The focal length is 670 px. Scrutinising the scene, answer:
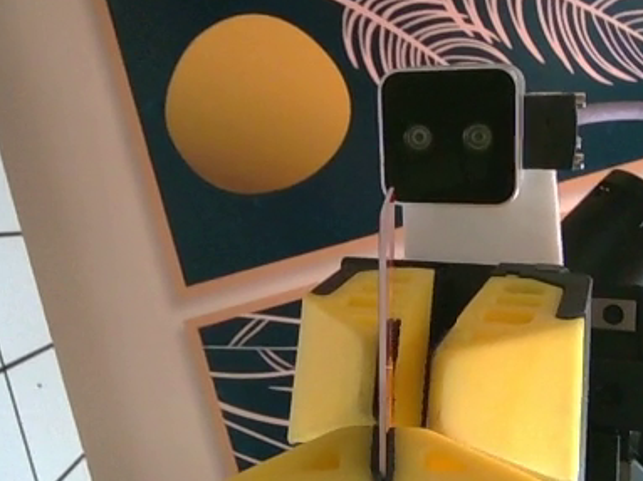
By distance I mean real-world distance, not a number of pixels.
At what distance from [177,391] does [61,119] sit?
0.285 meters

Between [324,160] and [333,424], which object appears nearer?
[333,424]

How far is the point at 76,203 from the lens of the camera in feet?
2.145

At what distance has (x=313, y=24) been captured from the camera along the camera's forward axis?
0.664m

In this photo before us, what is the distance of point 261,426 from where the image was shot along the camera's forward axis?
0.665 m

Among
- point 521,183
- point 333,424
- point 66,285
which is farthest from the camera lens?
point 66,285

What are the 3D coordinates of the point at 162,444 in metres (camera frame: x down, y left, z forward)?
(0.197, 0.153, 0.658)

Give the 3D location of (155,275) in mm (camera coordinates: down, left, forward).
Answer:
(34, 160, 659)

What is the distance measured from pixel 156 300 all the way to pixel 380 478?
23.88 inches

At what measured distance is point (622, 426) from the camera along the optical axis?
18.2cm

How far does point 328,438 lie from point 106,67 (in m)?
0.637

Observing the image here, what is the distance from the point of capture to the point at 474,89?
0.632ft

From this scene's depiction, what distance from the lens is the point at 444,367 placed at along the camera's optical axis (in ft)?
0.398

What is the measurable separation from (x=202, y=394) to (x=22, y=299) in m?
0.192

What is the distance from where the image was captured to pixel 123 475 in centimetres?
65.5

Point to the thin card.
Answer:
(385, 320)

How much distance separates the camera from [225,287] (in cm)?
66.3
